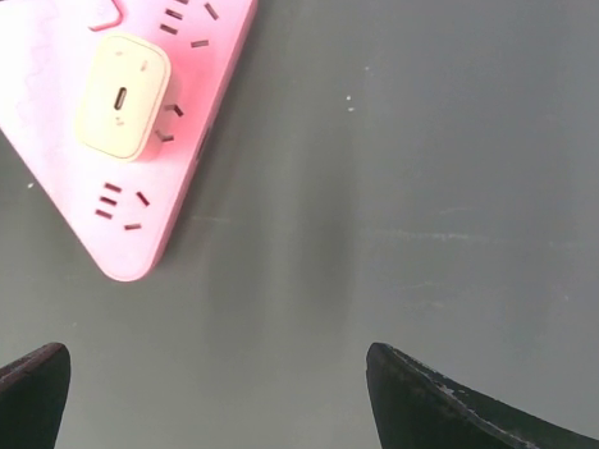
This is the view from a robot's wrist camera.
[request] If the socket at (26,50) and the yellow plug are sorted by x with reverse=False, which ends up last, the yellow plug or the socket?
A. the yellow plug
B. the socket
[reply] A.
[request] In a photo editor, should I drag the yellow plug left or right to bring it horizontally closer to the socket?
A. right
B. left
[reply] B.
